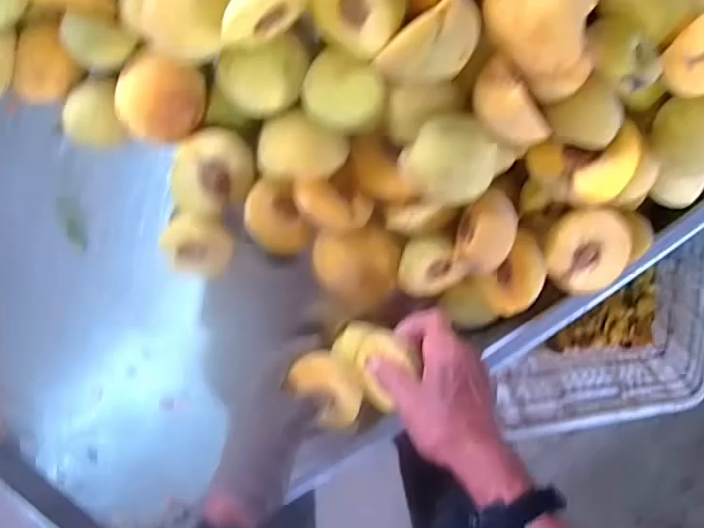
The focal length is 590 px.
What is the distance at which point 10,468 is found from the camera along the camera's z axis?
60.6cm

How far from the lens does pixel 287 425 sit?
0.439 m

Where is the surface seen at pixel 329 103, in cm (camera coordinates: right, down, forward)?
(-1.5, -11.3, 40.6)

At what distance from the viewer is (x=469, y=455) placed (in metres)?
0.395

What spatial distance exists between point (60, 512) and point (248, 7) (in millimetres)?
609

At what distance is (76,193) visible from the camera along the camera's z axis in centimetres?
50.8

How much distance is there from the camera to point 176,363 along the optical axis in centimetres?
57.3

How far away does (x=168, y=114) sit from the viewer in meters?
0.428

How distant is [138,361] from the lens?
56.9 cm

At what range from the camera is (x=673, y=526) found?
3.910 ft

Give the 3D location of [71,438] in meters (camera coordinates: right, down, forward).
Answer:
(-0.322, 0.190, 0.598)

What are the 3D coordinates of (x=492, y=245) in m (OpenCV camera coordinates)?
(0.106, -0.016, 0.442)

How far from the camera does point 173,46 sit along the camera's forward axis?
38.4 centimetres
